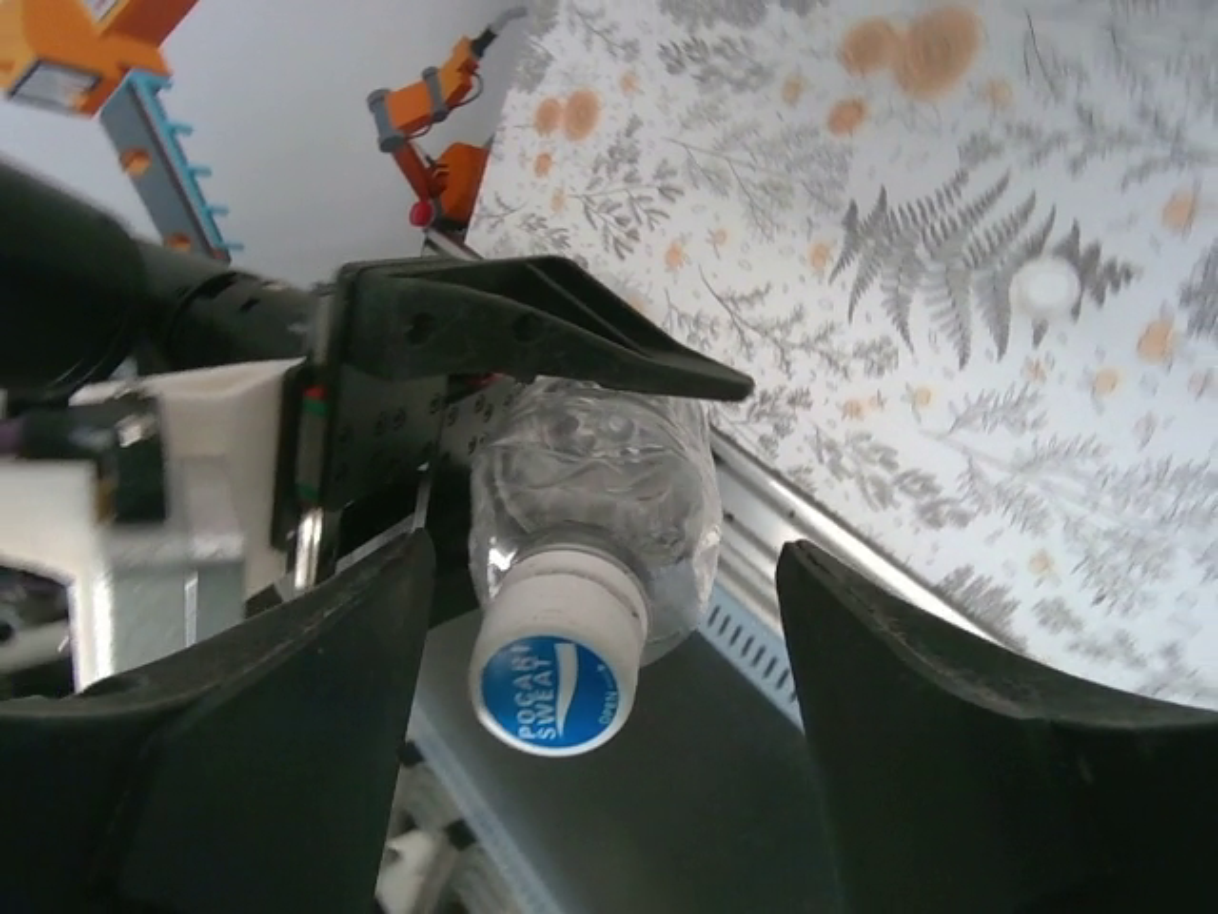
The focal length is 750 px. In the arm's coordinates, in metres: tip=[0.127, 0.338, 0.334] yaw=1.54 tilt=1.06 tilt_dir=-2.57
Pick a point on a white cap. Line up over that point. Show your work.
White cap: at (556, 671)
Going straight down, the gripper lands at: (603, 550)
Gap right in the image ≈ 0.011 m (measured in the arm's xy plane; from this camera angle, the point appears left of the landing spot)
Gap up in the image ≈ -0.016 m
Image right, in the arm's axes = (cos(yaw), sin(yaw)) = (cos(1.54), sin(1.54)) = (0.031, 1.000)
Image up, in the arm's axes = (-sin(yaw), cos(yaw)) = (-1.000, 0.031)
Move = gap right * image right + gap up * image up = 0.011 * (0.031, 1.000) + (-0.016) * (-1.000, 0.031) = (0.016, 0.011) m
Target = tip + move = (0.127, 0.338) + (0.016, 0.011) = (0.143, 0.349) m
Distance to move = sqrt(0.016^2 + 0.011^2) = 0.019 m
Lined up to begin with (within 0.02 m)? 0.019 < 0.02, so yes
